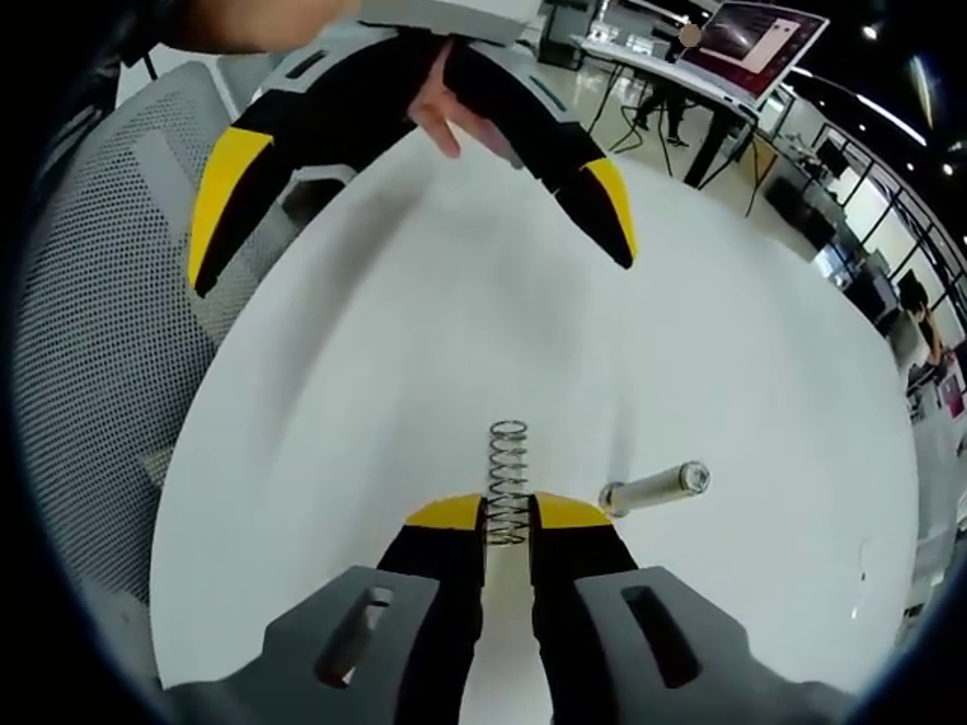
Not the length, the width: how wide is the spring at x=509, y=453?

approximately 1.6 cm

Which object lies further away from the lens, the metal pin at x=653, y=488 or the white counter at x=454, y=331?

the white counter

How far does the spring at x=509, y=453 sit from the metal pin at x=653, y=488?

approximately 6.2 cm

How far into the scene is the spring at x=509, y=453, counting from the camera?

approximately 13.4 cm

